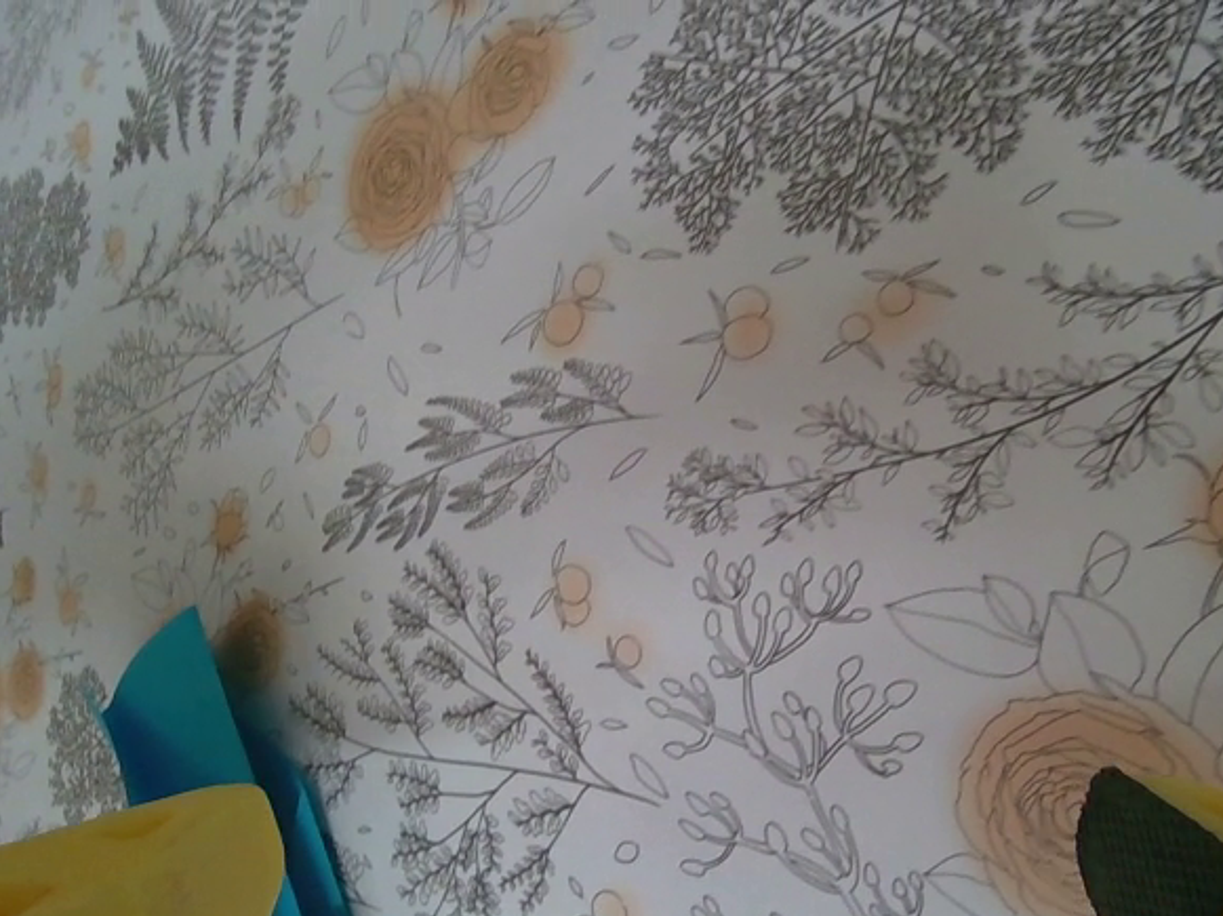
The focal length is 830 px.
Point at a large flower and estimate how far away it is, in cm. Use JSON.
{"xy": [1032, 763], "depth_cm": 13.4}
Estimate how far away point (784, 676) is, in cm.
15.7
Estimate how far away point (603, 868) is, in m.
0.17
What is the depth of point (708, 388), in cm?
17.0
